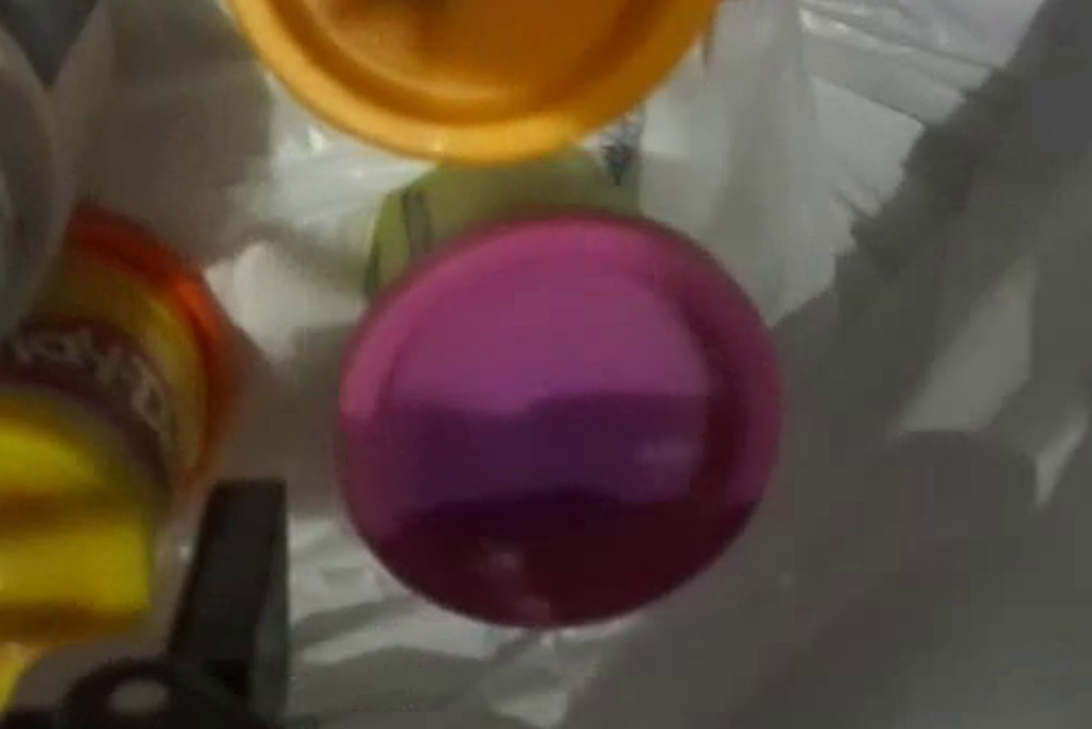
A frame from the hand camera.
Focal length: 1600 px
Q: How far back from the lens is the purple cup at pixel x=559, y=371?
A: The camera is 17.3 centimetres from the purple cup at pixel x=559, y=371.
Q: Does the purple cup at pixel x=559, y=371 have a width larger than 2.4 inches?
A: No.
